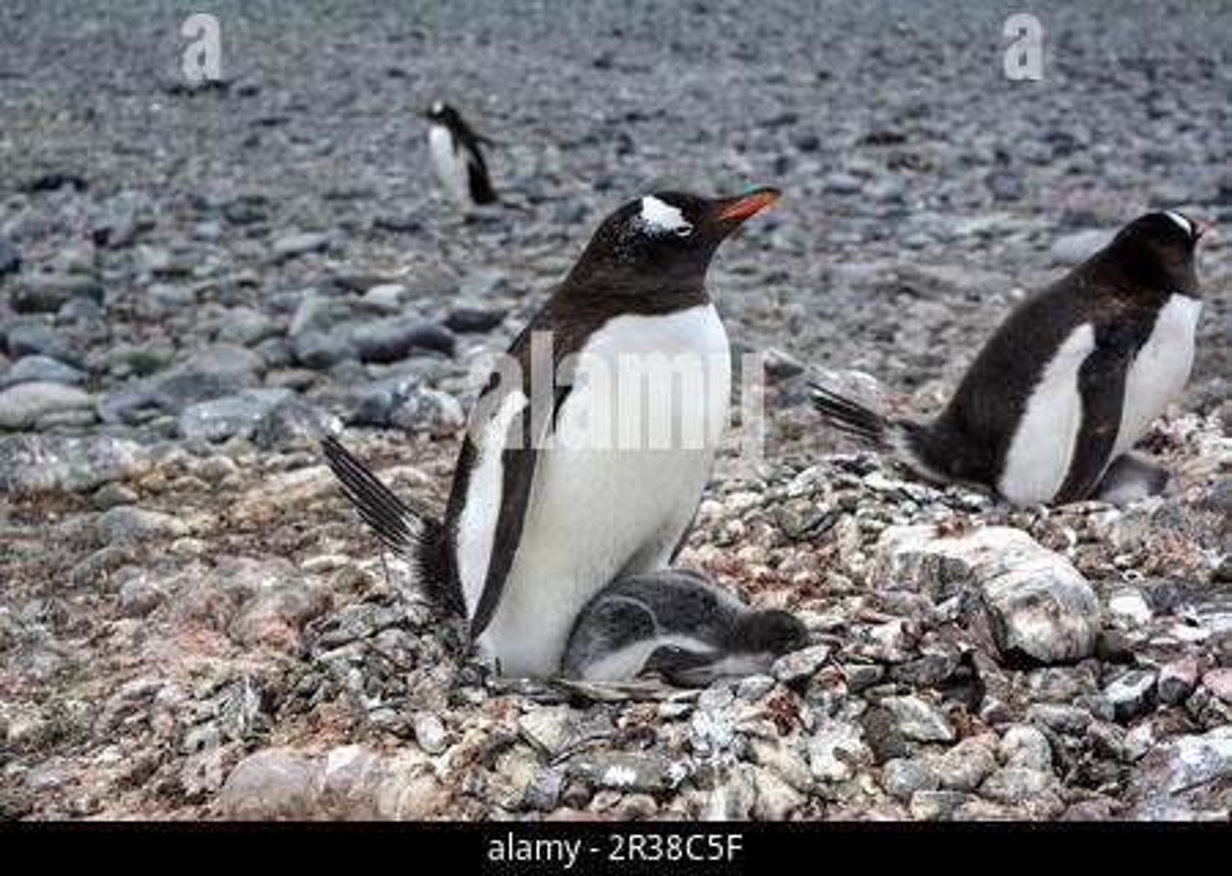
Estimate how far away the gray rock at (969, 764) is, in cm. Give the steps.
Edges: (934, 764), (997, 764)
Physical span ≈ 10.2 cm
Span in pixels = 997 - 934 = 63 px
Focal length ≈ 1610 px
Depth = focal length * physical span / span in pixels = 1610 * 10.2 / 63 = 260.7 cm
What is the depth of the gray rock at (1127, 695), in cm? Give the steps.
Edges: (1102, 690), (1157, 690)
Physical span ≈ 9.5 cm
Span in pixels = 1157 - 1102 = 55 px
Depth = focal length * physical span / span in pixels = 1610 * 9.5 / 55 = 278.1 cm
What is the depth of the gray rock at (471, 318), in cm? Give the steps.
Edges: (444, 318), (506, 316)
Physical span ≈ 26.5 cm
Span in pixels = sqrt((506 - 444)^2 + (318 - 316)^2) = 62 px
Depth = focal length * physical span / span in pixels = 1610 * 26.5 / 62 = 688.1 cm
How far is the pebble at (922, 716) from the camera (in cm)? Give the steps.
Edges: (882, 699), (955, 738)
Physical span ≈ 14.0 cm
Span in pixels = sqrt((955 - 882)^2 + (738 - 699)^2) = 83 px
Depth = focal length * physical span / span in pixels = 1610 * 14.0 / 83 = 271.6 cm
